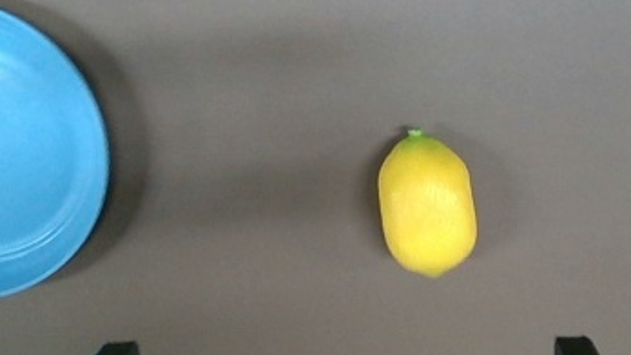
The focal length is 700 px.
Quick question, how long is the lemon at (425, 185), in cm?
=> The actual length of the lemon at (425, 185) is close to 9.3 centimetres.
